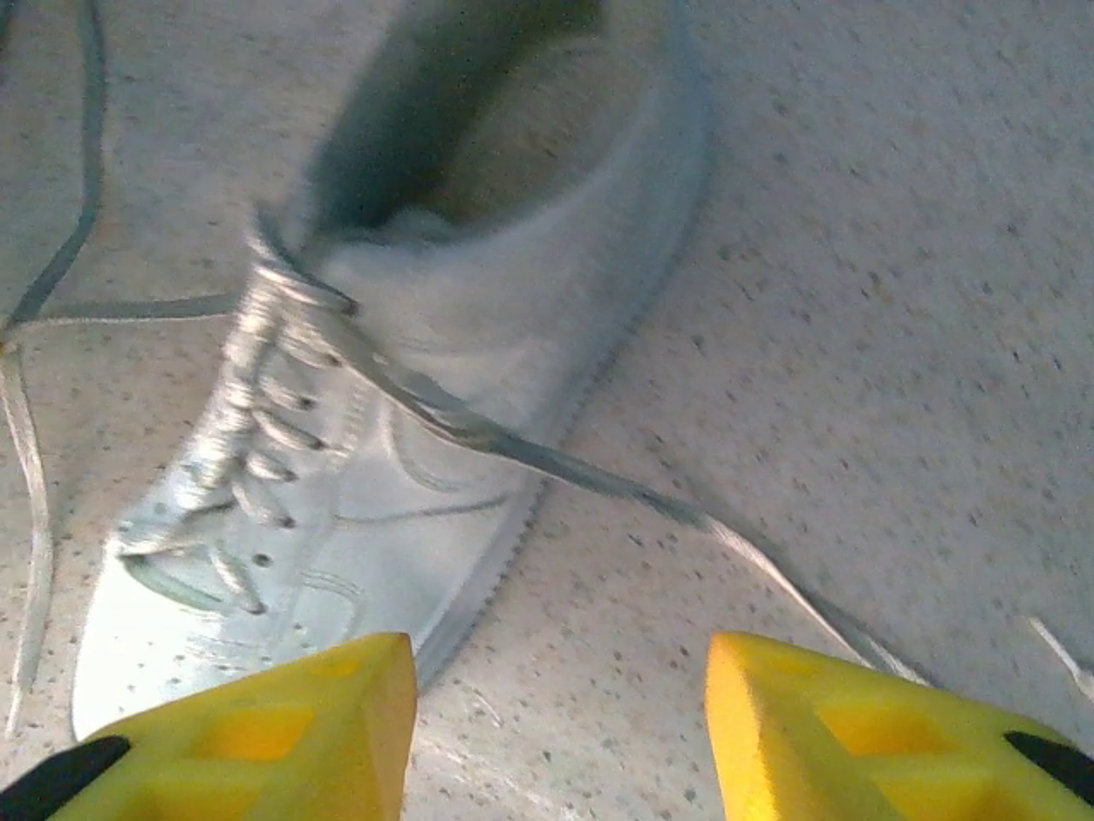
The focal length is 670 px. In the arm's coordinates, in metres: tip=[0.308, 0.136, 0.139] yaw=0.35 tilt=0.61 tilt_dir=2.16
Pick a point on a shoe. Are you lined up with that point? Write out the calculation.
Shoe: pixel (252, 546)
Spot straight below the gripper: (622, 573)
Error right in the picture ≈ -0.090 m
Error up in the picture ≈ 0.014 m
Picture right, in the arm's axes = (cos(yaw), sin(yaw)) = (cos(0.35), sin(0.35)) = (0.939, 0.343)
Picture up, in the arm's axes = (-sin(yaw), cos(yaw)) = (-0.343, 0.939)
Move = error right × picture right + error up × picture up = -0.090 × (0.939, 0.343) + 0.014 × (-0.343, 0.939) = (-0.089, -0.018) m
Goal = tip + move = (0.308, 0.136) + (-0.089, -0.018) = (0.219, 0.118) m
Distance to move = √((-0.089)² + (-0.018)²) = 0.091 m
Lined up (within 0.02 m)? 0.091 ≥ 0.02, so no
